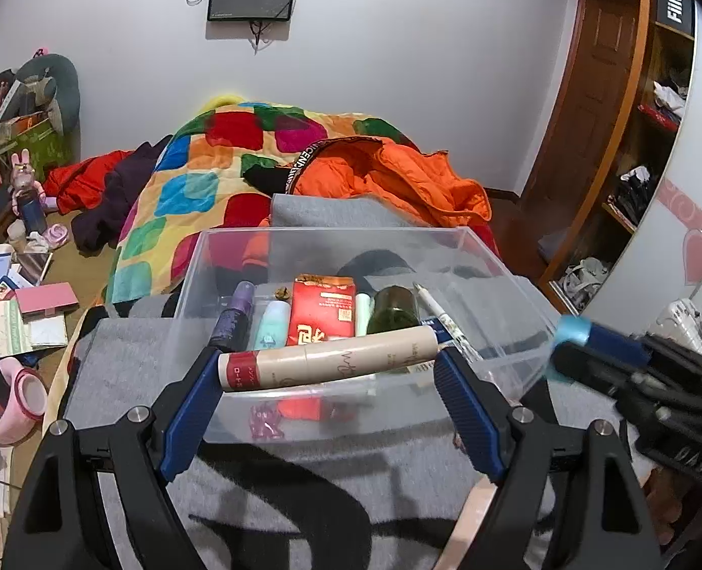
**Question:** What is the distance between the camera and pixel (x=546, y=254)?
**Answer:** 1.61 metres.

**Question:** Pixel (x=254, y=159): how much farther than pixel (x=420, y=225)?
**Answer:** 0.18 metres.

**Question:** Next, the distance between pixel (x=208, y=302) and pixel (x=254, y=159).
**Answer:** 0.54 metres.

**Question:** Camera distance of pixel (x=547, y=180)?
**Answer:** 1.90 metres.

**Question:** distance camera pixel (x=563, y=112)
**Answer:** 1.60 metres.

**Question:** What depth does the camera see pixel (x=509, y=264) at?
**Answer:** 1.60 metres.

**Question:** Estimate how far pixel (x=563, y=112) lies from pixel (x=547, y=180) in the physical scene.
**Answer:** 0.55 metres.

